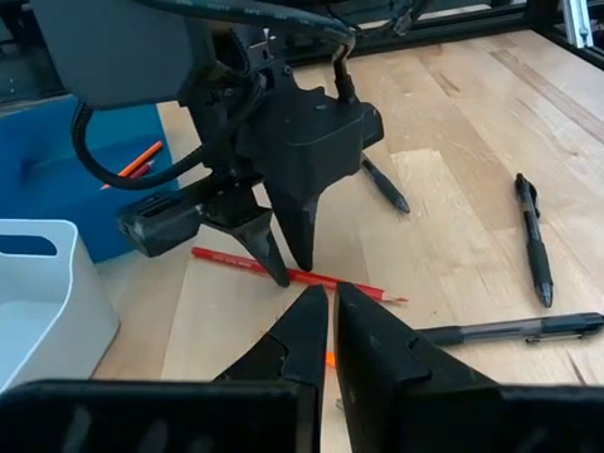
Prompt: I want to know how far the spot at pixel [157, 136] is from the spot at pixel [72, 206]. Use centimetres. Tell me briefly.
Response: 23.2 centimetres

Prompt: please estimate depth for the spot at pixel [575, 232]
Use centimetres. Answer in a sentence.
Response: It's 29.9 centimetres away.

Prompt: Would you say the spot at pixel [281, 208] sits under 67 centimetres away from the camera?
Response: Yes.

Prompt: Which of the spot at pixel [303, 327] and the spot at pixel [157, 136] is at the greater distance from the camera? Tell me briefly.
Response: the spot at pixel [157, 136]

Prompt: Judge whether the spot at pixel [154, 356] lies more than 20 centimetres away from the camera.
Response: Yes.

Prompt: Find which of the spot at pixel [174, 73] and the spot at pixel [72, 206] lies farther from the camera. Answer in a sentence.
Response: That's the spot at pixel [72, 206].

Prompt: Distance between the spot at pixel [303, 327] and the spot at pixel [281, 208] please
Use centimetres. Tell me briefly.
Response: approx 20.5 centimetres

